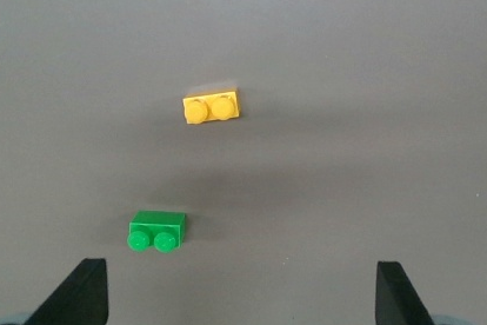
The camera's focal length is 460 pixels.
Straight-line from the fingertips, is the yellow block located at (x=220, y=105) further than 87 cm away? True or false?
false
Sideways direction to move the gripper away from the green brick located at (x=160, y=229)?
right
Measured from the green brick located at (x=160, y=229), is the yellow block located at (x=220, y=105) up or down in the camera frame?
up
